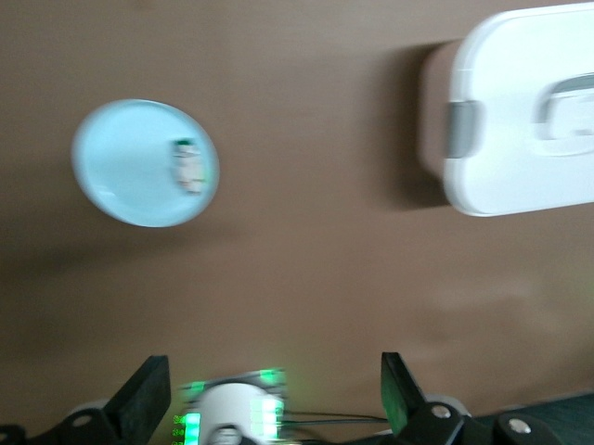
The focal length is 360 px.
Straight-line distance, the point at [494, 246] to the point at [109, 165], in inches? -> Roughly 27 in in a straight line.
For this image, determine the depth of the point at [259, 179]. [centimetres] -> The point at [259, 179] sits about 56 cm away.
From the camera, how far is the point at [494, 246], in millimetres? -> The point at [494, 246] sits about 677 mm away.
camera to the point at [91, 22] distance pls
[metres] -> The point at [91, 22] sits about 0.45 m away.
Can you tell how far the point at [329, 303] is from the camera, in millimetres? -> 669 mm or so.
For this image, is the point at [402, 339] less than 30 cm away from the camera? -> no
